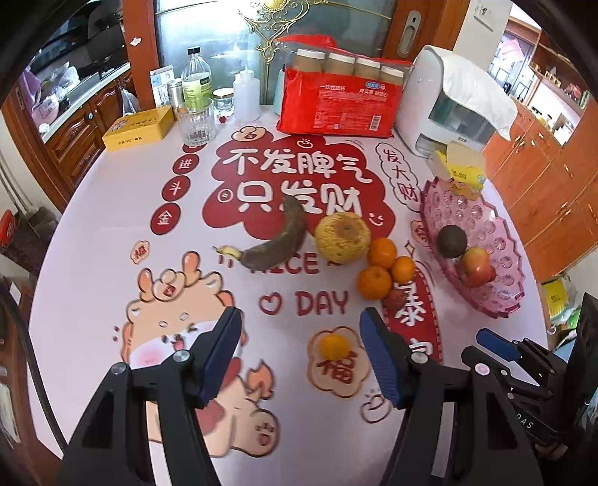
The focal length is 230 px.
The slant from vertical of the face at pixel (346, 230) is 79 degrees.
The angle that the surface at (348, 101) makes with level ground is 84 degrees.
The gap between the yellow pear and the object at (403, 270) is 5 cm.
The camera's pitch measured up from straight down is 32 degrees.
